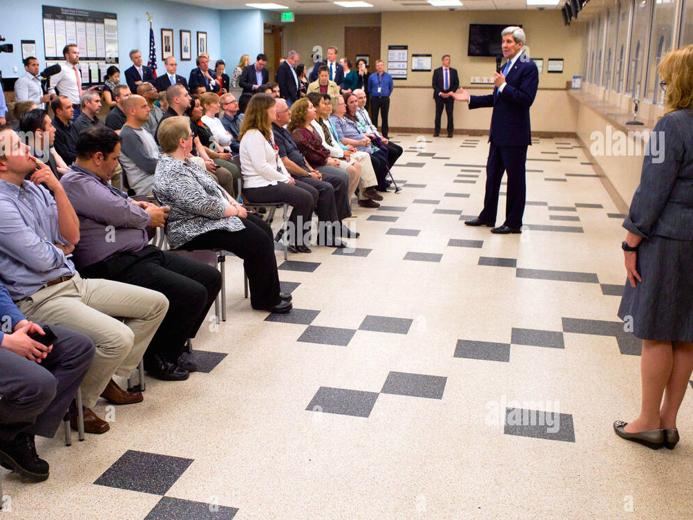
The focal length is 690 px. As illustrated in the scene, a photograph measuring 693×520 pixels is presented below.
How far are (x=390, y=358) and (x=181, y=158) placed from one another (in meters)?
1.59

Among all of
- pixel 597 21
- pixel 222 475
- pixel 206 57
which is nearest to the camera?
pixel 222 475

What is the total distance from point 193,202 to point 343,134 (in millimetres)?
4010

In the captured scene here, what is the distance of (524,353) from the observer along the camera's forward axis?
3585mm

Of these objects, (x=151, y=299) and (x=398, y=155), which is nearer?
(x=151, y=299)

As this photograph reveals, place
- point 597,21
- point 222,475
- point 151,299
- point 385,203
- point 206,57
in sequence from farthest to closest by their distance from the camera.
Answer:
point 597,21, point 206,57, point 385,203, point 151,299, point 222,475

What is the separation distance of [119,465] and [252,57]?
16.6m

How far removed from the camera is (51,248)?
2681 millimetres

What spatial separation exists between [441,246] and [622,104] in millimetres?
5281

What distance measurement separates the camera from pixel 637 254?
2.63 m

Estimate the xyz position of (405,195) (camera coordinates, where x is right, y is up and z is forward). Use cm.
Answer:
(68, 76, 808)

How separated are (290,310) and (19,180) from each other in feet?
6.23

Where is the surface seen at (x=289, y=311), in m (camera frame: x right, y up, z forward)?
(-0.35, -0.31, 4.16)

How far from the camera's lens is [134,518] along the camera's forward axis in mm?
2182

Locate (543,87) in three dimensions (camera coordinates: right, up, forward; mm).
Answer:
(4637, 4067, 16452)

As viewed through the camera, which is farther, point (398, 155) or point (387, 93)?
point (387, 93)

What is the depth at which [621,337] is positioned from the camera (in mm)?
3803

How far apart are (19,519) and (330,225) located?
3.96m

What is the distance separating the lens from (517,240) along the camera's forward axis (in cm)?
603

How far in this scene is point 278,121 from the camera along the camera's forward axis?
217 inches

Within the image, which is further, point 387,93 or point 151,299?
point 387,93

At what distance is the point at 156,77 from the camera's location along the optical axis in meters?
12.6

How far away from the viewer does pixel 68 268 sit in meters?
2.77
